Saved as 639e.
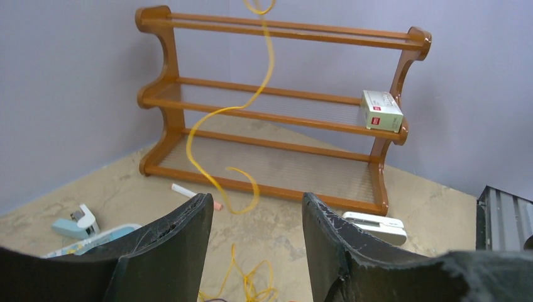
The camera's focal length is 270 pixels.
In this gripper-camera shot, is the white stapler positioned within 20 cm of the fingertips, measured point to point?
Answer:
No
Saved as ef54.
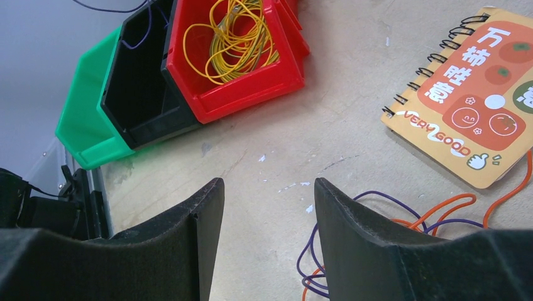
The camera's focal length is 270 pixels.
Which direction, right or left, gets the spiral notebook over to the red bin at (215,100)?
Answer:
Left
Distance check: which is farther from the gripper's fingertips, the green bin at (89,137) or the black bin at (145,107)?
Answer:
The green bin
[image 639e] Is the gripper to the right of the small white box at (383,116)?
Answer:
No
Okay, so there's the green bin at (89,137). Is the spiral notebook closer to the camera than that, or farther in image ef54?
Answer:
Closer
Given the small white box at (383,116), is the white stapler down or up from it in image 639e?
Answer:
Down
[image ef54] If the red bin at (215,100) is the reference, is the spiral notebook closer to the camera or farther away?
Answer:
Closer
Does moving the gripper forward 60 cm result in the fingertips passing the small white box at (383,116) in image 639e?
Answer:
Yes
